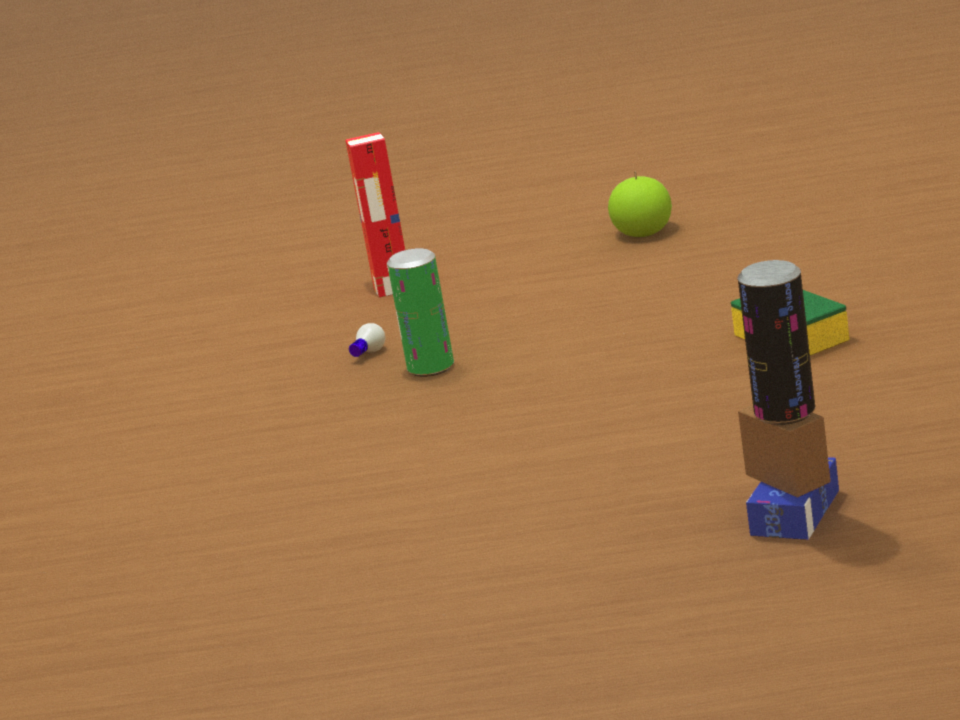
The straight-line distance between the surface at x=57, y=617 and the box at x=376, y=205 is 0.8 metres.
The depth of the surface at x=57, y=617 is 1.8 metres.
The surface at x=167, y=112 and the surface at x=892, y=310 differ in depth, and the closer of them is the surface at x=892, y=310.
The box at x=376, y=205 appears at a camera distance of 2.4 metres.
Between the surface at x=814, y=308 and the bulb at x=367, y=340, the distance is 0.5 metres.
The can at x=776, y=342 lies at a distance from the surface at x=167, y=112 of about 2.1 metres.
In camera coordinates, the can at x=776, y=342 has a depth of 1.7 metres.
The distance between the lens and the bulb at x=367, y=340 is 2.3 metres.
